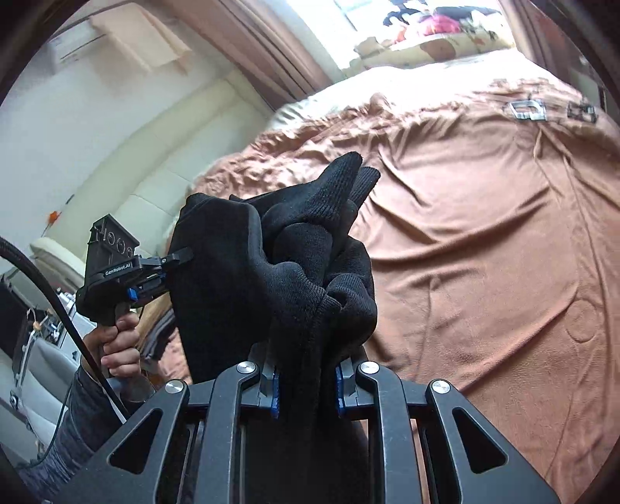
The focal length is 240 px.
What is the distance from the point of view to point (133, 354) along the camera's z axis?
17.9 cm

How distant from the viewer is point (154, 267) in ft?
0.59

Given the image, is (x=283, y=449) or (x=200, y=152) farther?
(x=200, y=152)

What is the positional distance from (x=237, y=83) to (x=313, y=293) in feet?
6.30

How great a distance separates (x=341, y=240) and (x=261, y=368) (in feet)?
0.21

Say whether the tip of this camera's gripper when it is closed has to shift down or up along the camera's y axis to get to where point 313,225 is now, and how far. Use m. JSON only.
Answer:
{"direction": "up", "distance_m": 0.053}

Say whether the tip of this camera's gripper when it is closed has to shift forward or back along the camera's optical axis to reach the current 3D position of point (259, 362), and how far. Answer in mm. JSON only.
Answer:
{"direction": "back", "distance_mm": 45}

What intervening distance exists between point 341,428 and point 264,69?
1.89m

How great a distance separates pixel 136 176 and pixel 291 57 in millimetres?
1181

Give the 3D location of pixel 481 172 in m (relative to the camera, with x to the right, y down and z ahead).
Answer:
(0.239, -0.124, 0.255)

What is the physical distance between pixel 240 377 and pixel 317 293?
0.129ft

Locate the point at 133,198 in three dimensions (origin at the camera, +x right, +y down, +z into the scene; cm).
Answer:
(-81.0, -29.3, 87.9)

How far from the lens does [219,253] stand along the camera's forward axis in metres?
0.14

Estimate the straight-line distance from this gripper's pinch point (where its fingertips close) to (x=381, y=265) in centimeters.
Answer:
16.7

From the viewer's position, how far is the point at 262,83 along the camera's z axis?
1.38 m

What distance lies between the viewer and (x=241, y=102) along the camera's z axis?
1.38 metres

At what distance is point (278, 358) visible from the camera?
0.09 meters

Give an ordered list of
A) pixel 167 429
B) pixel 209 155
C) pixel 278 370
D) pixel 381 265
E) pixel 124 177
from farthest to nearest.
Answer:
pixel 209 155
pixel 124 177
pixel 381 265
pixel 278 370
pixel 167 429

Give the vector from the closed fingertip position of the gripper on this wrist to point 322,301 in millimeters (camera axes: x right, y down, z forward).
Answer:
(4, -23, -45)

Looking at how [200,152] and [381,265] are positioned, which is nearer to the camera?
[381,265]

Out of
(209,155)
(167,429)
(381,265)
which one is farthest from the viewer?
(209,155)

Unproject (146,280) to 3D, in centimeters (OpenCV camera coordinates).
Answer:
(-14.5, 1.6, 18.1)

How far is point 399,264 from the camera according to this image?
0.26 meters

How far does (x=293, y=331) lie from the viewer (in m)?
0.08

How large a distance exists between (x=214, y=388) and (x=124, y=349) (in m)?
0.20

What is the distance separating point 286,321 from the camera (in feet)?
0.28

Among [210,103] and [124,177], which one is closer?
[124,177]
